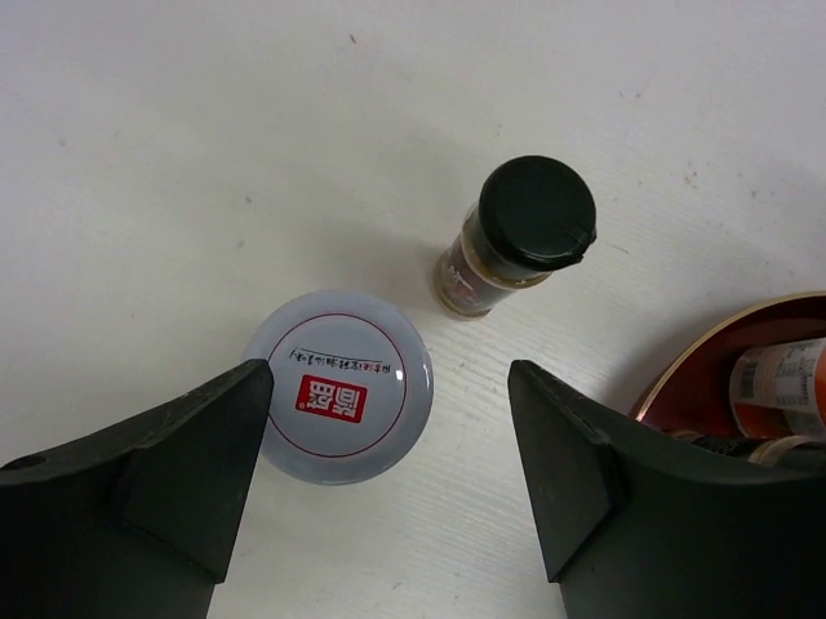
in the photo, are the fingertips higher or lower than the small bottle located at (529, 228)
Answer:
lower
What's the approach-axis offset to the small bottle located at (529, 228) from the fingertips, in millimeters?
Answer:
45
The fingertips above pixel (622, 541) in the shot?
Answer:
yes
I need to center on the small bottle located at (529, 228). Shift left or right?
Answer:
right
